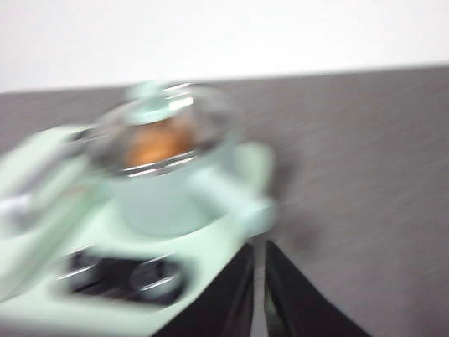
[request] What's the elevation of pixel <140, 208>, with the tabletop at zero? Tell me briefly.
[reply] Relative to the tabletop, the height of pixel <140, 208> is 9.8cm.
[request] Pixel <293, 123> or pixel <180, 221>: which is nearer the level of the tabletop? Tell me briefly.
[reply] Of pixel <293, 123> and pixel <180, 221>, pixel <293, 123> is lower.
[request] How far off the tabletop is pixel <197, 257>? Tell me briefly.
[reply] Pixel <197, 257> is 5.4cm above the tabletop.
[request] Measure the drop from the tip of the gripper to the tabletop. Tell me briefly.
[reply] The fingertips are 23.1cm off the tabletop.
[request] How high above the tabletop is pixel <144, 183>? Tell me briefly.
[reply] Measured up from the tabletop, pixel <144, 183> is at 12.8cm.
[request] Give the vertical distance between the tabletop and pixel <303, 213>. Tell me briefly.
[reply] Pixel <303, 213> is 0.0cm above the tabletop.
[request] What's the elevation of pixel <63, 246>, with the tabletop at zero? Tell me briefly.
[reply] Measured up from the tabletop, pixel <63, 246> is at 5.6cm.
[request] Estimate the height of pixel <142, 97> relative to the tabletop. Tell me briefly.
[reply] Measured up from the tabletop, pixel <142, 97> is at 18.0cm.
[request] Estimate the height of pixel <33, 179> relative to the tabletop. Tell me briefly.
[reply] Relative to the tabletop, the height of pixel <33, 179> is 12.0cm.
